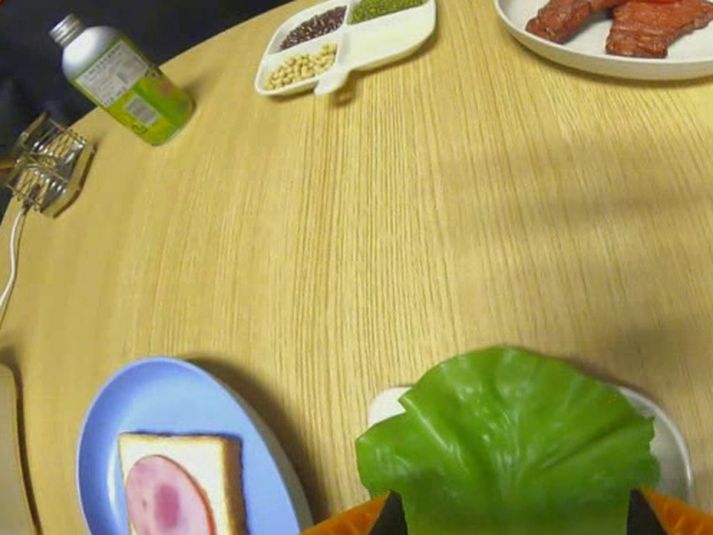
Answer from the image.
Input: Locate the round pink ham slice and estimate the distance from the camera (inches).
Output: column 168, row 514, 9.0 inches
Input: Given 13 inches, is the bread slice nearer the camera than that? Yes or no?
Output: Yes.
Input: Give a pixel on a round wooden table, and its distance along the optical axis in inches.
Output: column 515, row 210, 9.5 inches
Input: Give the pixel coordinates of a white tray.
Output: column 673, row 453
